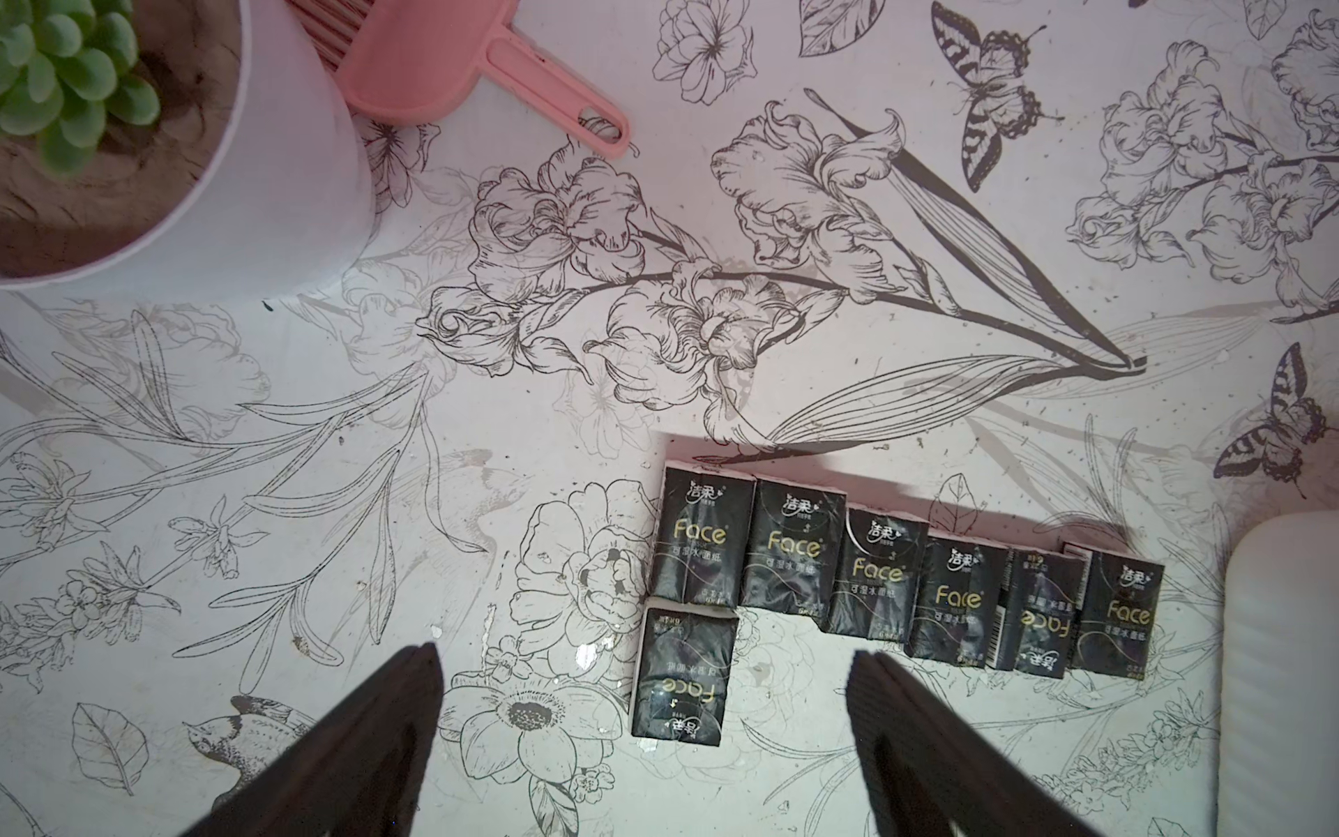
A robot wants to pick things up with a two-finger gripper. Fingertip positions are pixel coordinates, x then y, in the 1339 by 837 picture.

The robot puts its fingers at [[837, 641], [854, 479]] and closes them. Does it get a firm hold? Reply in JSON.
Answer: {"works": true}

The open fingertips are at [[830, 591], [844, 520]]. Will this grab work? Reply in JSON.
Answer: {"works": false, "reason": "too_narrow"}

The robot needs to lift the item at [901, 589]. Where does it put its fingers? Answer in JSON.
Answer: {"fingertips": [[885, 658], [912, 490]]}

